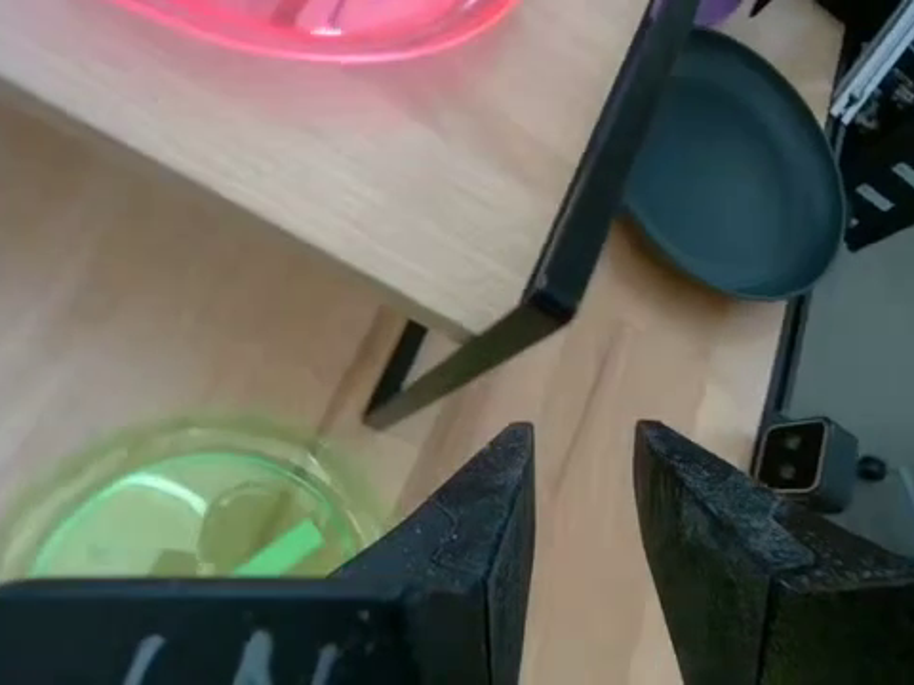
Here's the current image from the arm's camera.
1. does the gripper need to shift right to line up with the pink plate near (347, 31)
no
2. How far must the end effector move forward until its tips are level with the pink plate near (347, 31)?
3.4 inches
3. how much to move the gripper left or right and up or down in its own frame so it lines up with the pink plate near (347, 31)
left by 2.3 inches, up by 3.1 inches
